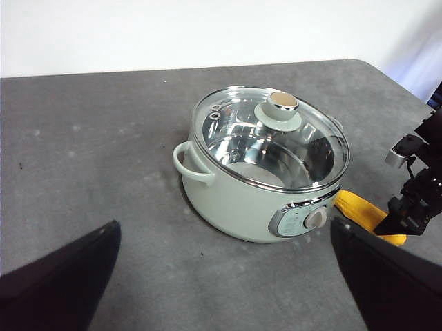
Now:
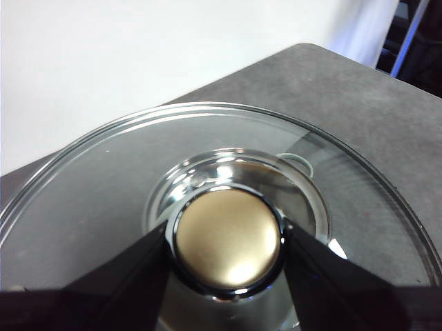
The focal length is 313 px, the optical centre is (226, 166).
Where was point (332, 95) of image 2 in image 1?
[373, 105]
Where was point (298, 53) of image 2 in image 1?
[353, 66]
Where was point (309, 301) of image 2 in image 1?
on the gripper
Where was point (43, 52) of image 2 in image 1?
out of view
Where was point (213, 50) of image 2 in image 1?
[279, 34]
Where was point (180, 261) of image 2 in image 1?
moved
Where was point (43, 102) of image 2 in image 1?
[129, 21]
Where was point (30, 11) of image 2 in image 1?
out of view
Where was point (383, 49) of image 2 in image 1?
[430, 101]
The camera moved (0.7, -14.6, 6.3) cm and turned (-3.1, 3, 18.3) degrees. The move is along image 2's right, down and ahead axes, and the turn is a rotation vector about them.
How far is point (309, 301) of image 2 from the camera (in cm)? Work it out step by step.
In image 1: it moves with the camera, so can't triangulate
Depth ~ 9.6 cm
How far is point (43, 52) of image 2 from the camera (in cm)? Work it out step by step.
In image 1: out of view, so can't triangulate
Depth ~ 55.9 cm
